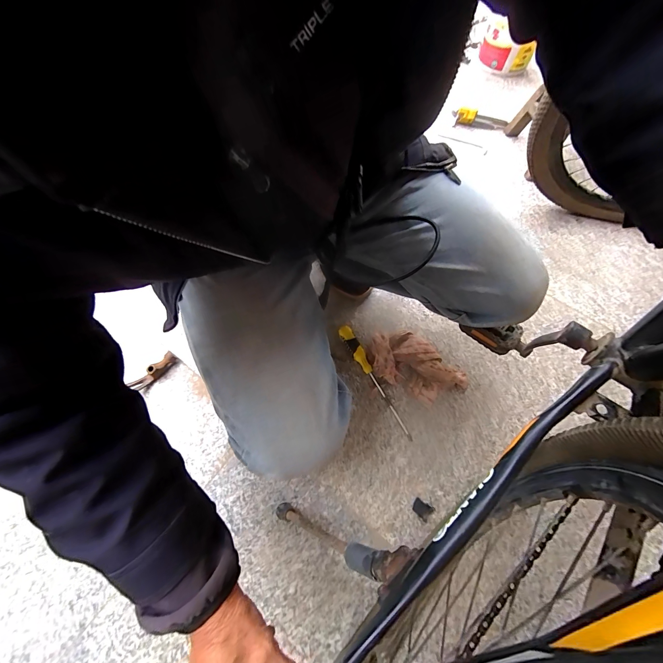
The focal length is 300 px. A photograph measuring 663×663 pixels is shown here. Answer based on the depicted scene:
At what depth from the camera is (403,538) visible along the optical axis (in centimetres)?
49.1

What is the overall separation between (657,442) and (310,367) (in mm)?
290

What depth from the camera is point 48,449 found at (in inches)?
8.87

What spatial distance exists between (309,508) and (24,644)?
0.446 metres

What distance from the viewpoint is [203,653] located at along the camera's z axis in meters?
0.249

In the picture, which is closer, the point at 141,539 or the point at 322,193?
the point at 322,193

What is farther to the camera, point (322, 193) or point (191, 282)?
point (191, 282)

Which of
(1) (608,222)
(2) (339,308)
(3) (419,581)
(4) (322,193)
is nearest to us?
(4) (322,193)

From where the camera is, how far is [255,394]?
332mm

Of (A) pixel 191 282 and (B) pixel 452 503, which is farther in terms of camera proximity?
(B) pixel 452 503

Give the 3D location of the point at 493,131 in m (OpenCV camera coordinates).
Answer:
(0.480, -0.595, 0.881)

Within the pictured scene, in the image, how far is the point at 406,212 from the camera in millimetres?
404

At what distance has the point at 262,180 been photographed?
0.560ft

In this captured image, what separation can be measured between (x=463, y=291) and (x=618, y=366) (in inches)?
7.23

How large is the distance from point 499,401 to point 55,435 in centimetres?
65.3

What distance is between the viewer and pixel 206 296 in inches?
13.64

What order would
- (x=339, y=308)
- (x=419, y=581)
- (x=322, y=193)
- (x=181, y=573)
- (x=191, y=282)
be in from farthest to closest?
(x=339, y=308) → (x=191, y=282) → (x=181, y=573) → (x=419, y=581) → (x=322, y=193)

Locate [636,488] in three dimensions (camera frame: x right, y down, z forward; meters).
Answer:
(0.188, 0.097, 0.184)

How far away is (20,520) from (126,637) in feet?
0.877

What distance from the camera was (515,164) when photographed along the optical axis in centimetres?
83.7

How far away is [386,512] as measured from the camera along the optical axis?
50.5 centimetres

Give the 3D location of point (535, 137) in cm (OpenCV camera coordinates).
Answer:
(40.2, -38.2, 58.4)

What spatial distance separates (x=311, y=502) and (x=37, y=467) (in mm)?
393
